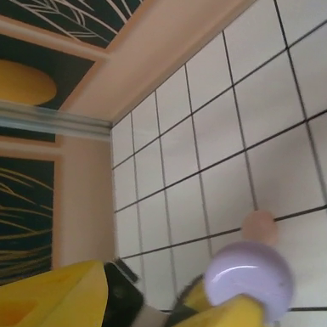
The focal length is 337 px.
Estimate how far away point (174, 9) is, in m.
0.517
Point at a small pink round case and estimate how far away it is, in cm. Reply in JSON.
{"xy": [261, 224], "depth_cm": 39.7}
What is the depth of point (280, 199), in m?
0.402
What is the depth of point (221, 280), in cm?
17.7
